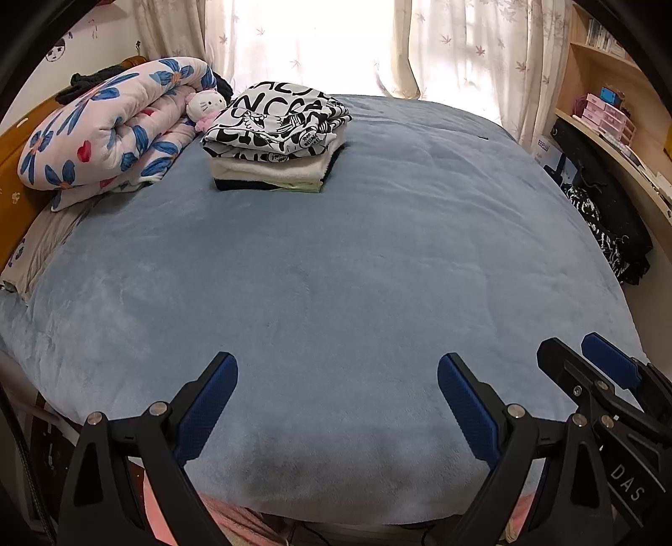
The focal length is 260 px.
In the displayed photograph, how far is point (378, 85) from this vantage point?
103.3cm

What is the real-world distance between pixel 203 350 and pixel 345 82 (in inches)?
53.03

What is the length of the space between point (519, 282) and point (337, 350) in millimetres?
347

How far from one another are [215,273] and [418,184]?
18.51 inches

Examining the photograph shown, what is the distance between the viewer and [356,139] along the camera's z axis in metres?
0.698

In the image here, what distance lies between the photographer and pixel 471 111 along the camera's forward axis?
1052 mm

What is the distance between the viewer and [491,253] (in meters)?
0.434

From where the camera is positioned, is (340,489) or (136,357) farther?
(136,357)

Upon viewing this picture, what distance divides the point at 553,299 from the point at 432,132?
2.270 feet

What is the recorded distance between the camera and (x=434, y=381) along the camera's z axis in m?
0.294

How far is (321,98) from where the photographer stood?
555 millimetres

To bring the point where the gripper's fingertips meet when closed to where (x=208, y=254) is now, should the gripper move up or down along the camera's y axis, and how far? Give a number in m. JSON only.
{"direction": "up", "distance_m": 0.091}

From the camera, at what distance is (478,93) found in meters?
0.972

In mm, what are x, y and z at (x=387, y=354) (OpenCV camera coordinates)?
(65, 87, 320)

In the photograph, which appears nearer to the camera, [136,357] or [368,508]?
[368,508]

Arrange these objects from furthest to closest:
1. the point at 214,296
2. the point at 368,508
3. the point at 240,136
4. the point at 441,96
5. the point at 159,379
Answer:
the point at 441,96, the point at 240,136, the point at 214,296, the point at 159,379, the point at 368,508

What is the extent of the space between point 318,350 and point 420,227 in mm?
302

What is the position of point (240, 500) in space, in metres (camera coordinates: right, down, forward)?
(-0.105, 0.237, 0.201)

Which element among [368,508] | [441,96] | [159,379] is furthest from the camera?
[441,96]

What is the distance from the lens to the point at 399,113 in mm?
874

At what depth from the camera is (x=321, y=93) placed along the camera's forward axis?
57.0cm

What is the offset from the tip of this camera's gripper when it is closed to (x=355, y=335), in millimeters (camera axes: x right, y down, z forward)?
(26, 31, 206)

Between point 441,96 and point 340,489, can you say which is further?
point 441,96

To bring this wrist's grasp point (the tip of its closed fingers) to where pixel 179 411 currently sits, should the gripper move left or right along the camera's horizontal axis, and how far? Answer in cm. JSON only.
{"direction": "left", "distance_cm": 5.3}

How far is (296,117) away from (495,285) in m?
0.541

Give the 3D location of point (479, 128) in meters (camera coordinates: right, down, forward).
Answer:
(0.624, -0.680, 0.858)

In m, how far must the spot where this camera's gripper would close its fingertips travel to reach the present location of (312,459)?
0.185
